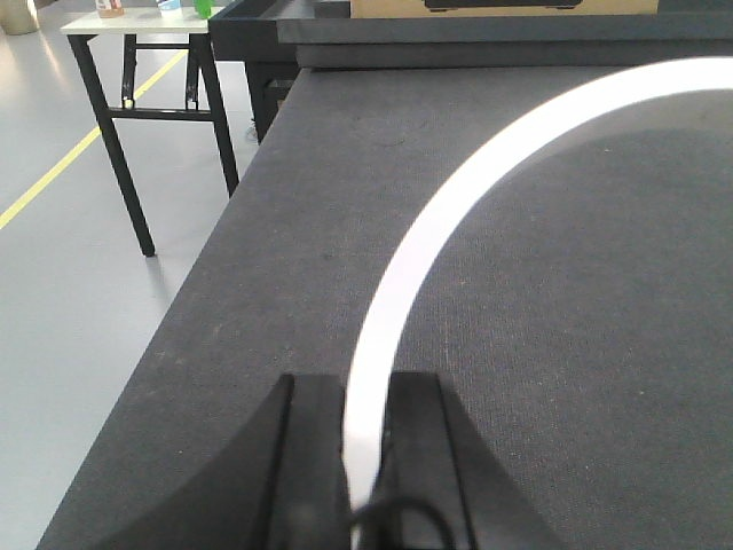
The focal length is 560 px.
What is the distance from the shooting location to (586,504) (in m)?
0.324

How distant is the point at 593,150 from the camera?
25.96 inches

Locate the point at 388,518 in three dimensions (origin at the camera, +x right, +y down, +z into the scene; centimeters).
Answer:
(0.5, 3.5, 7.3)

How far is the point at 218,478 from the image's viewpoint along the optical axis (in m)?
0.076

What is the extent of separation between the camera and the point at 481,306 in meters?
0.464

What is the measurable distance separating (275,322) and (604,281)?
0.279 m

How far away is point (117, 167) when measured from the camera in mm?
1733

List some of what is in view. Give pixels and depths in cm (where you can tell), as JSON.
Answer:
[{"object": "small black-legged side table", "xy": [139, 69]}, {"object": "PVC pipe", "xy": [418, 229], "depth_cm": 11.2}]

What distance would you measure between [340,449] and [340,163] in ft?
2.055

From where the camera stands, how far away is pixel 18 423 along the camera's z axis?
1375 millimetres

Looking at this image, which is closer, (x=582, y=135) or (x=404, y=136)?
(x=582, y=135)

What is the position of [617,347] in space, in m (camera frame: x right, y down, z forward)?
(0.195, 0.072, 0.417)

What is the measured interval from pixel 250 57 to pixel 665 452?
4.446 ft

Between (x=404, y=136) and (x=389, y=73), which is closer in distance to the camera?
(x=404, y=136)

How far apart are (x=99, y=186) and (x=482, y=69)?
1.849m

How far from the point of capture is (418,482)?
76 millimetres

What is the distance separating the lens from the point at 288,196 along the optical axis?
64.2 centimetres

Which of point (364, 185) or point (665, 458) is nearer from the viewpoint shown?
point (665, 458)
